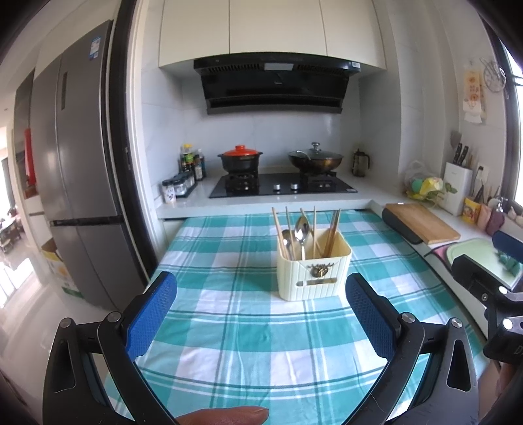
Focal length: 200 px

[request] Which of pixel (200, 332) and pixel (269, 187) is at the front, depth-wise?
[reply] pixel (200, 332)
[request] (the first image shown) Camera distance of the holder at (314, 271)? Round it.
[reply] about 40 cm
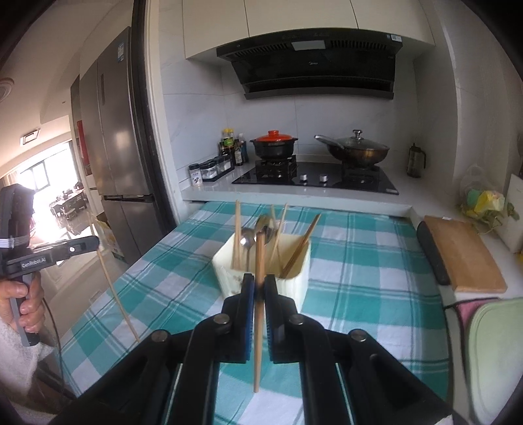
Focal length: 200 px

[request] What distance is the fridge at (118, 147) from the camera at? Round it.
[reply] about 90 cm
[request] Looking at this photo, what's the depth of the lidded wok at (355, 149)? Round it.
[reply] about 72 cm
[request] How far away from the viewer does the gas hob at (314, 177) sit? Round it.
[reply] about 89 cm
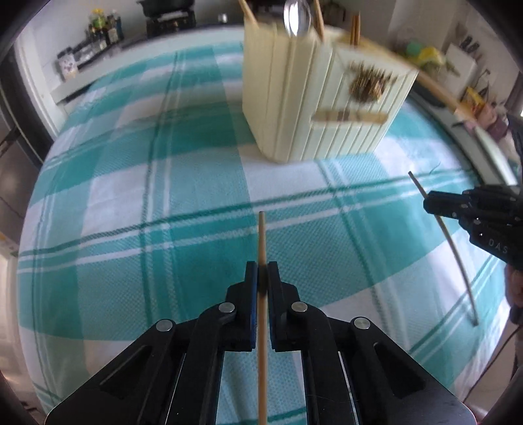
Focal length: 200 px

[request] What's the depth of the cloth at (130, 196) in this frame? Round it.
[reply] about 17 cm
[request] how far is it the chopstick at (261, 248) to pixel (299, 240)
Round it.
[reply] about 4 cm
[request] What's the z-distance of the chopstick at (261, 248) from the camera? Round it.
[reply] about 13 cm
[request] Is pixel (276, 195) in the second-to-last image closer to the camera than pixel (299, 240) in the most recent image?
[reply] no
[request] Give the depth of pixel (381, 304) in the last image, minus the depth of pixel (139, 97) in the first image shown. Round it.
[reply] -48 cm
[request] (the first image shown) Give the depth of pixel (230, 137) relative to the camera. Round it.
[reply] about 128 cm
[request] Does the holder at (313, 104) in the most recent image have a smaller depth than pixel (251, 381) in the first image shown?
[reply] yes
